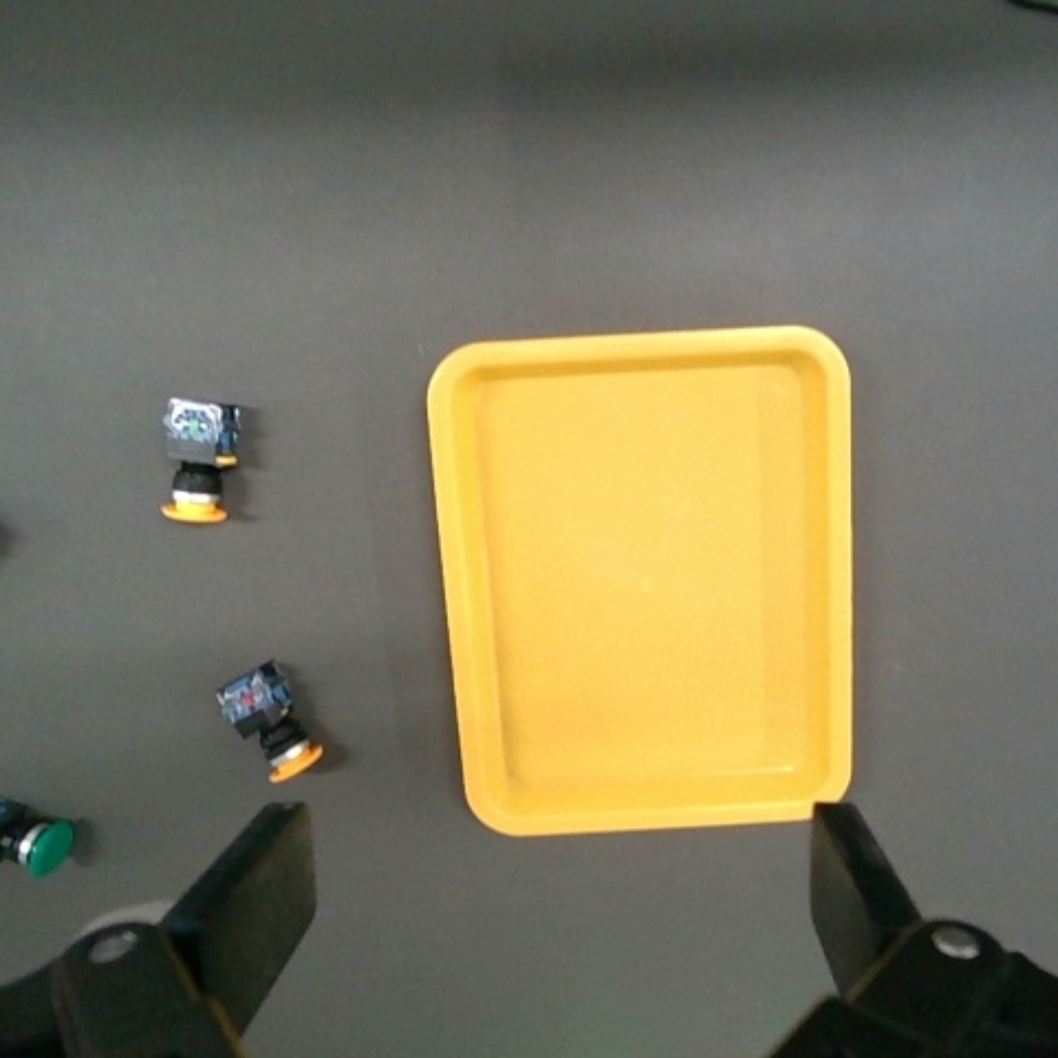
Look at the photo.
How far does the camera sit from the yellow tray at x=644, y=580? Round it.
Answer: 0.58 metres
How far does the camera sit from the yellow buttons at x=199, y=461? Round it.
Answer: 0.55 metres
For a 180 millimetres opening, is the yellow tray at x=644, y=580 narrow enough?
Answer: No
